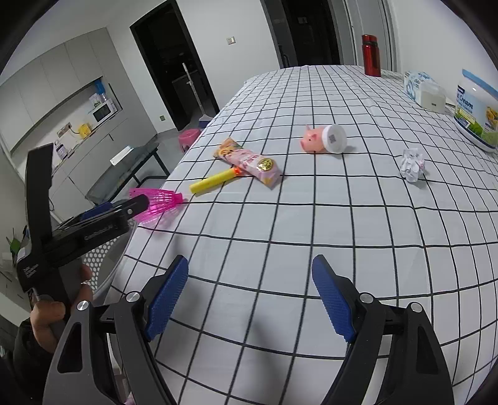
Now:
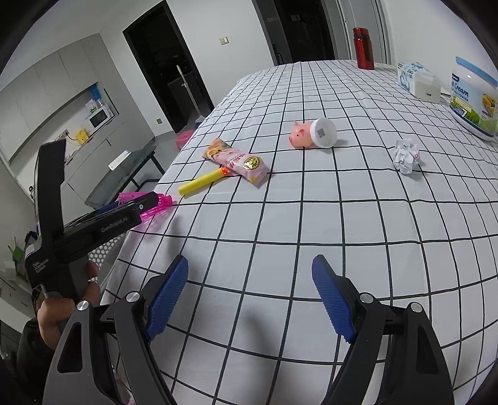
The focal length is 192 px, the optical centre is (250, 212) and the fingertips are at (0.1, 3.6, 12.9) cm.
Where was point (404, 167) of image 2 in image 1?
[410, 175]
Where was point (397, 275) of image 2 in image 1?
[403, 277]
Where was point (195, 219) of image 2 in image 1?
[208, 218]
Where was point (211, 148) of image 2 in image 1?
[223, 148]
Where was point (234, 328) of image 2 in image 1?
[249, 326]
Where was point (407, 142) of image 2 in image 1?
[413, 152]
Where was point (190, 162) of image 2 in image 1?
[200, 160]
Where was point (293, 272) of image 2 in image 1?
[307, 271]
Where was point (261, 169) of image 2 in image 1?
[275, 171]
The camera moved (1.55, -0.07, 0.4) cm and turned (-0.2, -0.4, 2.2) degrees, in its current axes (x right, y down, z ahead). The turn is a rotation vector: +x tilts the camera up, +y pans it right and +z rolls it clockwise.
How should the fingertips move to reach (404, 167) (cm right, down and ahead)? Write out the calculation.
Match in image 1: (410, 175)
Lens distortion: too large to triangulate
Depth by eye ~ 15.4 cm
Right of the camera ~ 16.8 cm
Down from the camera ~ -4.9 cm
From the fingertips = (right, down, depth) - fingertips = (16.8, -4.9, 15.4) - (0.1, 3.6, 12.9) = (16.7, -8.5, 2.5) cm
If I closed now, would that point be between the fingertips? no
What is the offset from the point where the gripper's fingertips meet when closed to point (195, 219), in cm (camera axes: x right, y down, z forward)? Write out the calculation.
Match in image 1: (208, 218)
Lens distortion: small
Corrected for the turn = (208, 218) rotated by (0.2, 0.4, -2.2) degrees = (210, 219)
Shift in x = 210 - 195 = 15 px
Pixels from centre = 210 - 250 = -40 px
Depth = (focal length * move right - pixels from centre * move ahead) / shift = (192 * 1.55 - (-40) * 0.4) / 15 = (297.6 - (-16)) / 15 = 313.6 / 15 = 20.9 cm
Right of the camera = (x - centre x) * depth / focal length = (195 - 250) * 20.9 / 192 = -6.0 cm
Down from the camera = (y - centre y) * depth / focal length = (219 - 212) * 20.9 / 192 = 0.8 cm
From the fingertips = (right, down, depth) - fingertips = (-6.0, 0.8, 20.9) - (0.1, 3.6, 12.9) = (-6.1, -2.8, 8.0) cm
If I closed now, would that point be between the fingertips? no
